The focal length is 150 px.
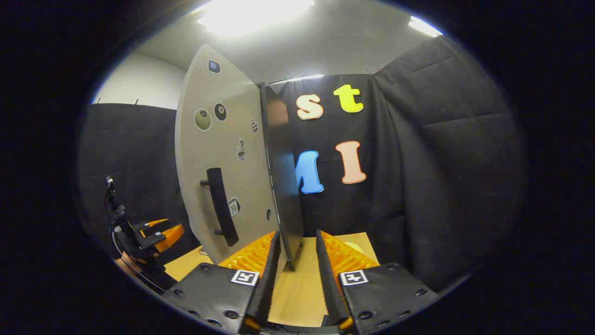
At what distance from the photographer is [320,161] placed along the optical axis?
968 mm

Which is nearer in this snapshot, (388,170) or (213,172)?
(213,172)

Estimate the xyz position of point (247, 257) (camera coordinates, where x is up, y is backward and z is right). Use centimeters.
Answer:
(-7.3, -9.0, -3.8)

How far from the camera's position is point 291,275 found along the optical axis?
518mm

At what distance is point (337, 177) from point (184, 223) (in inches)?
48.06

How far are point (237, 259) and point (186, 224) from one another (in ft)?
3.928

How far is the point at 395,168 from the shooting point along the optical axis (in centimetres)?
86.5

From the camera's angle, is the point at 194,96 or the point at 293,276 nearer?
the point at 194,96

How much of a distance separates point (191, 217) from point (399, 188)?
108.8 cm

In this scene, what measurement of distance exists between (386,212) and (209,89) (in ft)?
3.738

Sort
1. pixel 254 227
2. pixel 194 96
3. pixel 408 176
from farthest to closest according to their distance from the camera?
pixel 408 176, pixel 254 227, pixel 194 96

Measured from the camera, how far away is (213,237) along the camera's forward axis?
18.8 centimetres

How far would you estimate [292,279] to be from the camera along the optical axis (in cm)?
48.4

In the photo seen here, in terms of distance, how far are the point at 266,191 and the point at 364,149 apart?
2.556 feet

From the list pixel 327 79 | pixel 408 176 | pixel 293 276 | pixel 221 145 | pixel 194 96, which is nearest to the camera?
pixel 194 96

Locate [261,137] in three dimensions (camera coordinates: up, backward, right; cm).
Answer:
(12.4, -46.2, -12.1)

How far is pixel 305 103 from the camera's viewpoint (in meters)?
1.037

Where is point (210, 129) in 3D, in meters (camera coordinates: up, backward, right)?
(0.085, -0.226, -0.158)

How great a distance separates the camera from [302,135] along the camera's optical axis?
1.005 meters

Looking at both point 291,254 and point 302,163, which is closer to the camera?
point 291,254

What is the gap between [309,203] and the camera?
3.125 ft

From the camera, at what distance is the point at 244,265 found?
78 mm

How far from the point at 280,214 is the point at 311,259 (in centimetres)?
40.3
